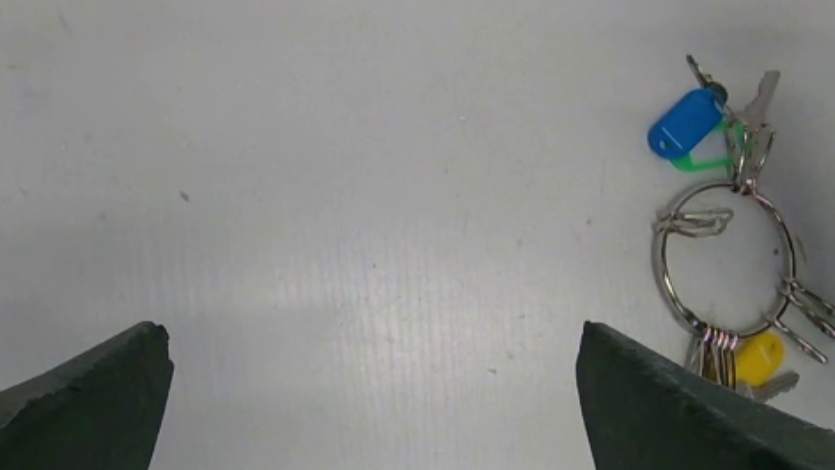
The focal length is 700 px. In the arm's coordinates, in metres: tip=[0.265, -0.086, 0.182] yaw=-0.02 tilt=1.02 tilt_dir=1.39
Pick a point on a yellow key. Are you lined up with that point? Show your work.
Yellow key: pixel (761, 353)
Spot straight below the gripper: (289, 335)
Gap right in the image ≈ 0.243 m
Gap up in the image ≈ -0.009 m
Image right, in the arm's axes = (cos(yaw), sin(yaw)) = (cos(-0.02), sin(-0.02)) = (1.000, -0.020)
Image up, in the arm's axes = (-sin(yaw), cos(yaw)) = (0.020, 1.000)
Move = gap right × image right + gap up × image up = 0.243 × (1.000, -0.020) + (-0.009) × (0.020, 1.000) = (0.243, -0.014) m
New position = tip + move = (0.265, -0.086) + (0.243, -0.014) = (0.508, -0.100) m
Distance to move = √(0.243² + (-0.014)²) = 0.243 m
Lined up (within 0.02 m)? 0.243 ≥ 0.02, so no
